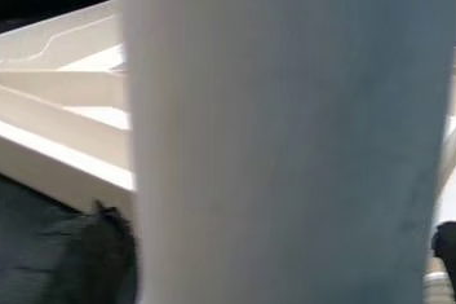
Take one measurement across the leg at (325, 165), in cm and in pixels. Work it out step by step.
Physical span ≈ 3.7 cm
Opposite edges: (134, 165), (437, 165)
Apparent span = 437 - 134 = 303 px
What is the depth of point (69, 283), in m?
0.08
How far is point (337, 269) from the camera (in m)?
0.06
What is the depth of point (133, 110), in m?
0.07
